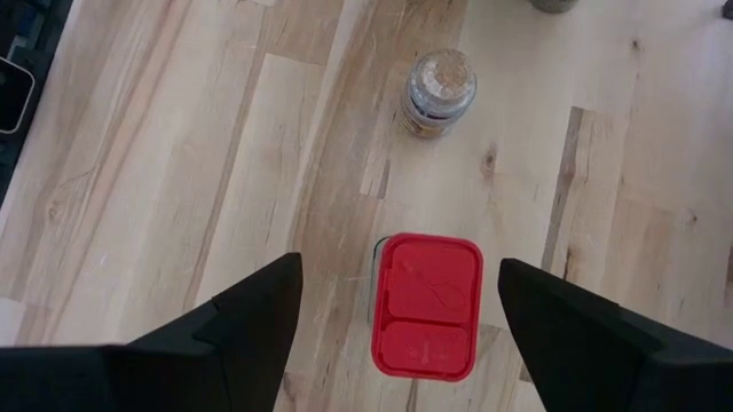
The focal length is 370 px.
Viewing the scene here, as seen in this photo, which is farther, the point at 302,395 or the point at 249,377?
the point at 302,395

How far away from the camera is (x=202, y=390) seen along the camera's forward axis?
54 mm

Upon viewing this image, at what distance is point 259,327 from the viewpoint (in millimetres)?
73

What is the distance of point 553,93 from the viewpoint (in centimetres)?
26.7

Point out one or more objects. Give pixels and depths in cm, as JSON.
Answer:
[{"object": "smoked paprika tin", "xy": [426, 306], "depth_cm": 16.9}]

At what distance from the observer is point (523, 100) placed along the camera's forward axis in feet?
0.872

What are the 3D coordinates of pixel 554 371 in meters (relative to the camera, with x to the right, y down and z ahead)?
(0.041, 0.036, 0.080)

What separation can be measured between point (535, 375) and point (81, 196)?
0.939ft

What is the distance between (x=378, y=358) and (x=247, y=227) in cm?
13.1

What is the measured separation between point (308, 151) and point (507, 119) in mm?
143

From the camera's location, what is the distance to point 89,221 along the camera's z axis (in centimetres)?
24.6

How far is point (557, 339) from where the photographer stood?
7.9 centimetres

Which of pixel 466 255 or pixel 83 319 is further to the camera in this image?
pixel 83 319

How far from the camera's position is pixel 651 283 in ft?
0.841

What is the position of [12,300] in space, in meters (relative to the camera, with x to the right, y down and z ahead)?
(-0.231, 0.060, 0.239)

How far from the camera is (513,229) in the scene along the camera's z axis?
0.256m

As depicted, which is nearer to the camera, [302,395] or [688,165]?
[302,395]

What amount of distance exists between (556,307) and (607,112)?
24.8cm
